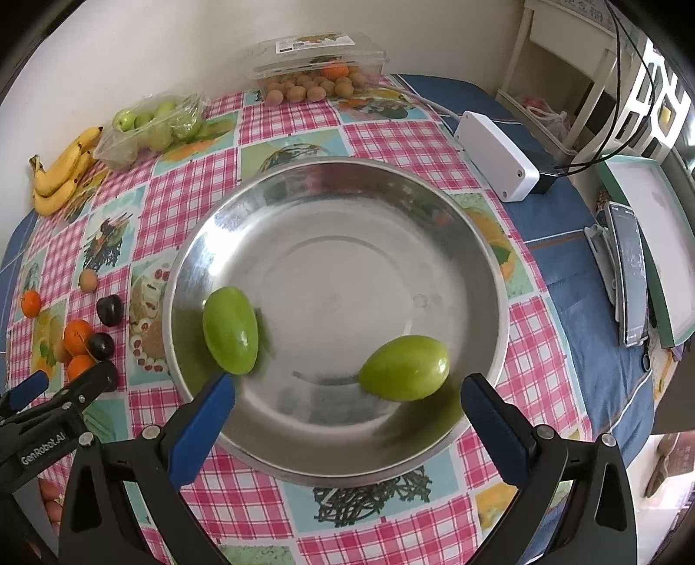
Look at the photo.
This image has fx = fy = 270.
### For this photo, is pixel <304, 403> or pixel <397, 186> closer to the camera?
A) pixel <304, 403> B) pixel <397, 186>
A) pixel <304, 403>

### camera-to-pixel <339, 69> minus camera-to-pixel <404, 404>?
A) 4.3 cm B) 8.5 cm C) 6.0 cm D) 3.0 cm
B) 8.5 cm

### If you measured from the camera, would pixel <167, 383> or pixel <170, 265> be closer?
A) pixel <170, 265> B) pixel <167, 383>
B) pixel <167, 383>

### Check whether the distance from the camera to pixel <531, 295> exceeds 10 cm.
A) Yes B) No
A) Yes

